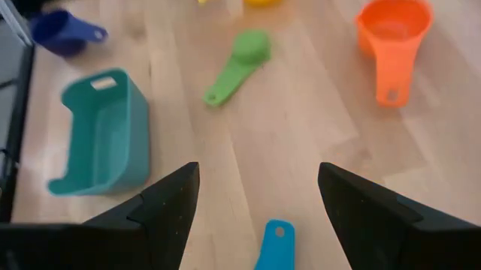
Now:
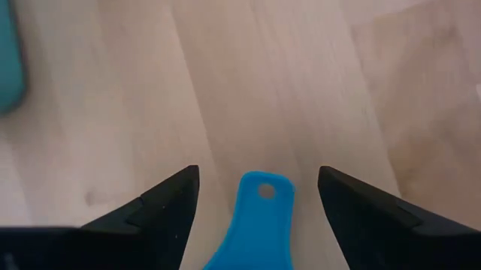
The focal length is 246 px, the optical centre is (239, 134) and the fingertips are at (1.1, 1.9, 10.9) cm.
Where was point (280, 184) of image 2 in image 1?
[287, 226]
